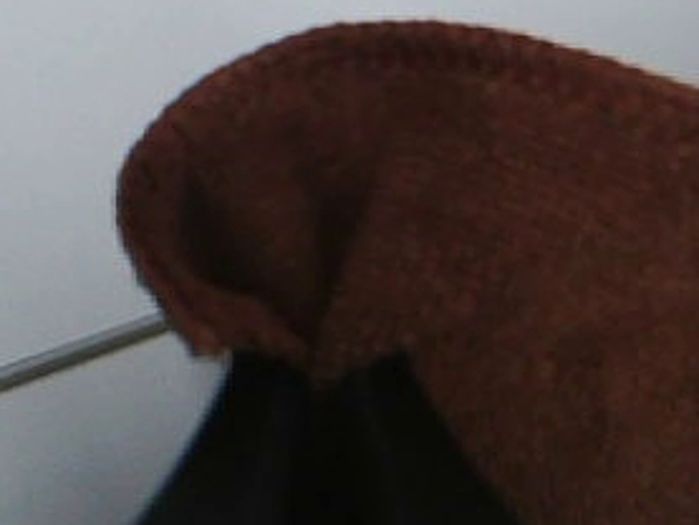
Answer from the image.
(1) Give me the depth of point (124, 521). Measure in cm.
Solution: Point (124, 521) sits about 21.8 centimeters away.
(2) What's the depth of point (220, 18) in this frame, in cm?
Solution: It's 26.2 centimeters away.
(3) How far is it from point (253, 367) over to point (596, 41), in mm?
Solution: About 182 millimeters.
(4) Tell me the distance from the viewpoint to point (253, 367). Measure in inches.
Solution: Its depth is about 4.4 inches.
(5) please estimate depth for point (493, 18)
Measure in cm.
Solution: Depth: 27.2 centimeters.
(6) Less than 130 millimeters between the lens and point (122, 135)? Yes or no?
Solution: no
